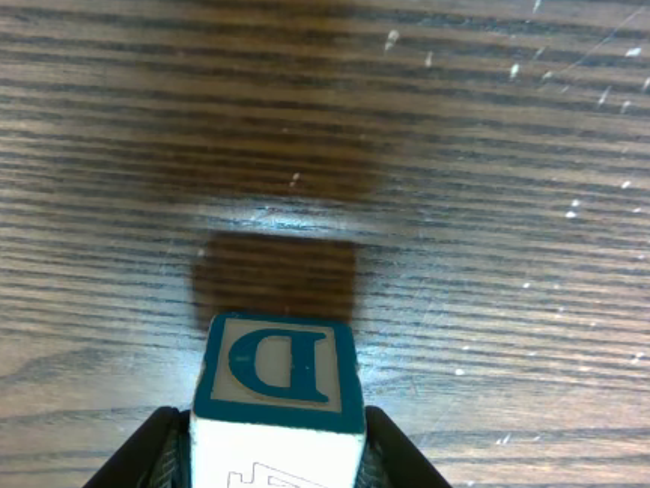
claw alignment to the cube = right by 0.4 cm / up by 1.3 cm
viewer distance to the cube = 8.0 cm
